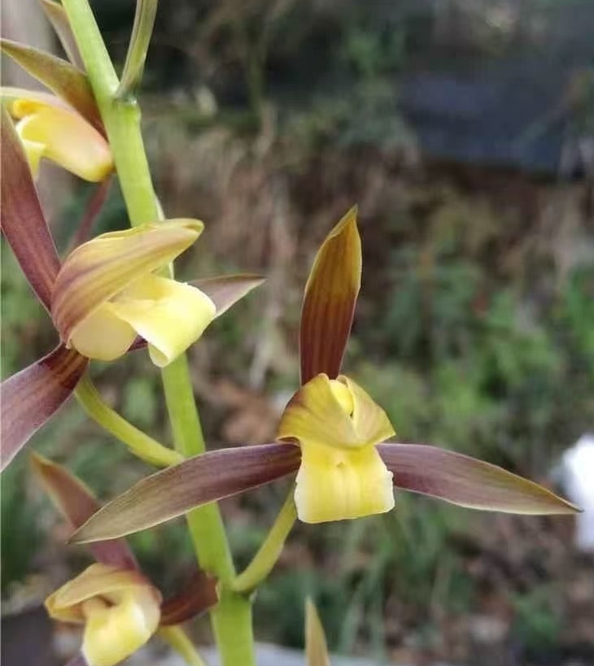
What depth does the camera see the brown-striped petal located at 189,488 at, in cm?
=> 15.7 cm
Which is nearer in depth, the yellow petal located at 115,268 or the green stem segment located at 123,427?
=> The yellow petal
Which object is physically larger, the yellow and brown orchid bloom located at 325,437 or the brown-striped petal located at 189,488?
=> The yellow and brown orchid bloom
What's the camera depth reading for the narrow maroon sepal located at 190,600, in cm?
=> 17.2 cm
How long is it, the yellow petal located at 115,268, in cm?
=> 1.8 cm
